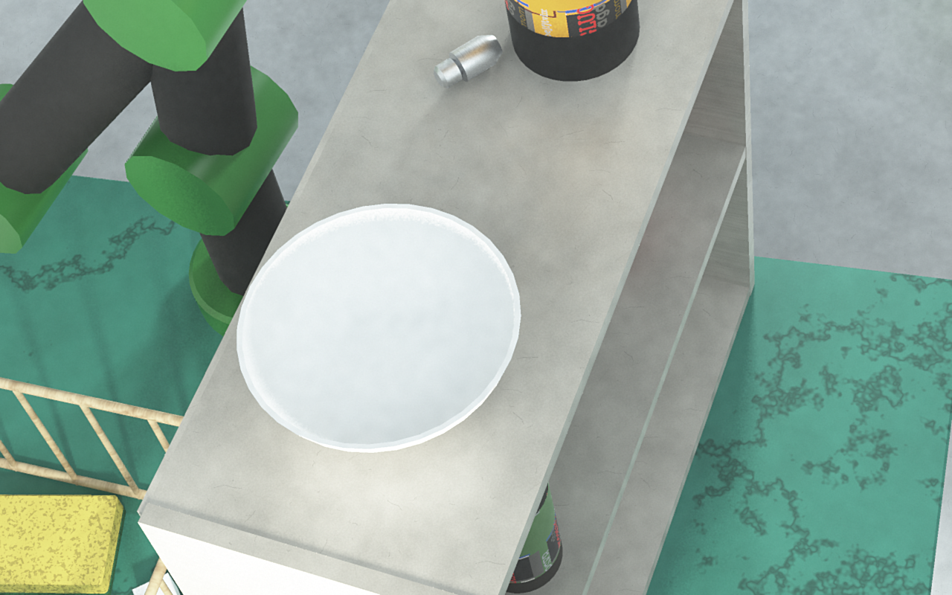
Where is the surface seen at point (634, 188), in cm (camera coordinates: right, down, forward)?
(8.8, -6.1, 108.6)

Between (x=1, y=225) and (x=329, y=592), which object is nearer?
(x=329, y=592)

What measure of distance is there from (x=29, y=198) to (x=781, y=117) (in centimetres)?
130.5

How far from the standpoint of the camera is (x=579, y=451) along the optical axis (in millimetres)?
1203

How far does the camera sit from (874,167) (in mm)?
2452

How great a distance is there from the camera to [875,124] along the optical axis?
8.162 ft

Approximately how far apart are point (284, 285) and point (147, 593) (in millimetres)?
287

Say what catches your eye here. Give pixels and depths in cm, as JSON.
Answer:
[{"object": "bowl", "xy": [378, 327], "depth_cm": 105.5}]

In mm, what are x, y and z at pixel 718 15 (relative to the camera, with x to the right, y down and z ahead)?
(142, -166, 1145)

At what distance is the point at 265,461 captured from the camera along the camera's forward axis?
3.360 ft

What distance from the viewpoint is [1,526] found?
141.7cm

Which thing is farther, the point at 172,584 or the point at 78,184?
the point at 78,184

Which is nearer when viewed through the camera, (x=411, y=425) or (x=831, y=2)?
(x=411, y=425)

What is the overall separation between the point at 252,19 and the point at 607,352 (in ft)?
5.233

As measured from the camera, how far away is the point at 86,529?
1.407m

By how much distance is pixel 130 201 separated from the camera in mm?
1593

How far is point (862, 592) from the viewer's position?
132.9cm

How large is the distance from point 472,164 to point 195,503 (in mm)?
251
